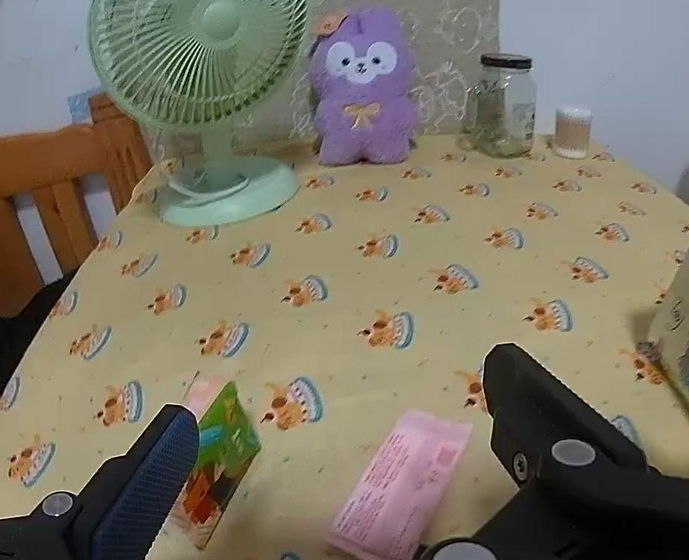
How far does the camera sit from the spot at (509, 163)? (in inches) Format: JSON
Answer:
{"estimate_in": 22.3}
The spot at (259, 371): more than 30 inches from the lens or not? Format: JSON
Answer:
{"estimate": false}
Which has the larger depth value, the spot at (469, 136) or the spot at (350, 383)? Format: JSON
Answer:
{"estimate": "spot at (469, 136)"}
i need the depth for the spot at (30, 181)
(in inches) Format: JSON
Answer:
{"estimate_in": 24.6}
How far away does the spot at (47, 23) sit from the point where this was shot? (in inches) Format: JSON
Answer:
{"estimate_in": 20.2}
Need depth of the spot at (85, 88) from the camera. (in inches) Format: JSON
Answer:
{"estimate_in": 23.0}
